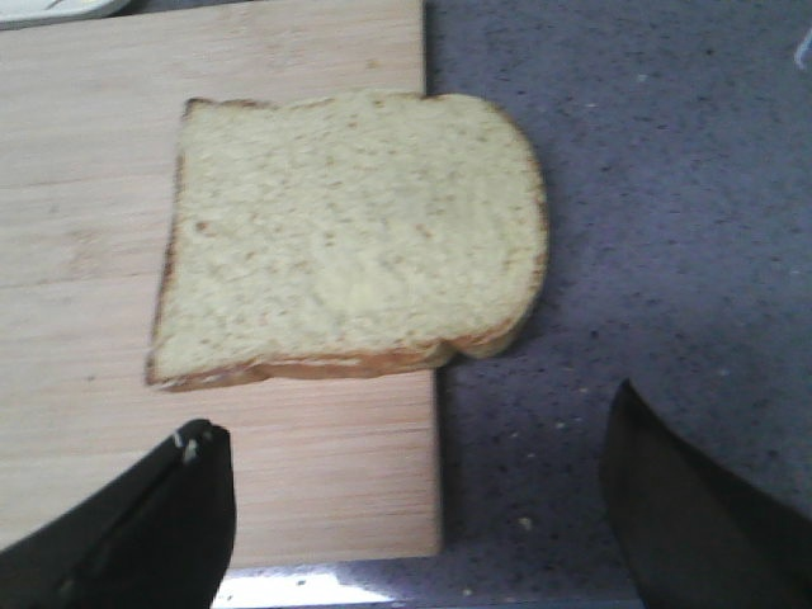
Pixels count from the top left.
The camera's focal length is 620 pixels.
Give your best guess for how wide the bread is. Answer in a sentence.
The width of the bread is 14.0 cm.
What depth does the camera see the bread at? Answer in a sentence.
The camera's distance to the bread comes out to 23.3 cm.
